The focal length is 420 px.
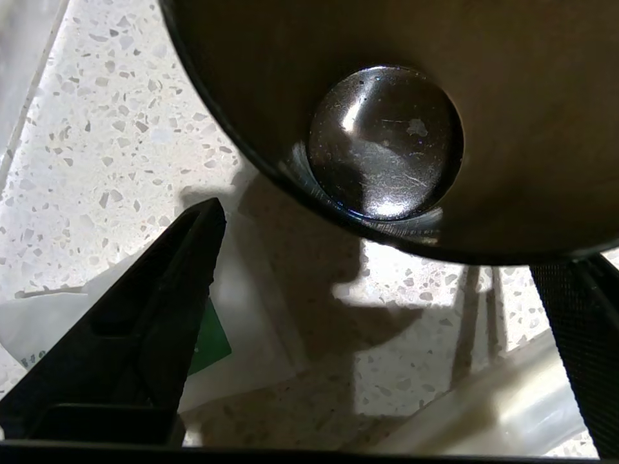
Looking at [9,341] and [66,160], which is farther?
[66,160]

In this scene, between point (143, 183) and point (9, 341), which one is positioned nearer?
point (9, 341)

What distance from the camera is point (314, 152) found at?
0.156 metres

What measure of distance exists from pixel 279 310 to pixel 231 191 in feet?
0.156

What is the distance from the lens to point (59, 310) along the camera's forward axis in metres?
0.139

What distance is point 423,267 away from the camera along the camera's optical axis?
0.152 m

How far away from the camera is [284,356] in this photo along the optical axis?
15.2 cm

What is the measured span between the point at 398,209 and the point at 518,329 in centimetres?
6.3

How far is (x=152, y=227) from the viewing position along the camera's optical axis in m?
0.160

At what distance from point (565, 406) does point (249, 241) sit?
0.415 ft

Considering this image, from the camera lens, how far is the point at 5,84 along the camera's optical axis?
159 mm

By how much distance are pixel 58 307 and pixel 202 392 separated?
0.177ft

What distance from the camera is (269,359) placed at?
5.87 inches

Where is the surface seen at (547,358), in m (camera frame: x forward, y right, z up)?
(0.142, 0.085, -0.045)

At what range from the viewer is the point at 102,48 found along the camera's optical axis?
16.4cm

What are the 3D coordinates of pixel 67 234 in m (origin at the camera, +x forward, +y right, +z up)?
(0.162, -0.090, -0.001)

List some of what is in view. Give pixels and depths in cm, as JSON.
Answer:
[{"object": "dark cup", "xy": [440, 129], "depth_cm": 15.4}, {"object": "green square", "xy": [211, 343], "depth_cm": 13.7}, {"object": "long packet", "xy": [538, 399], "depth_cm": 14.0}, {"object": "counter", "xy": [118, 148], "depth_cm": 16.2}]
